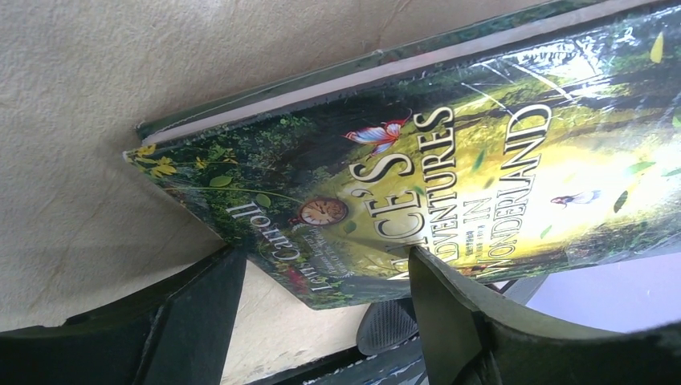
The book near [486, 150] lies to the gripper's right.
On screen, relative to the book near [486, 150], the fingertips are lower.
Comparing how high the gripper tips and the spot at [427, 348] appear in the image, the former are higher.
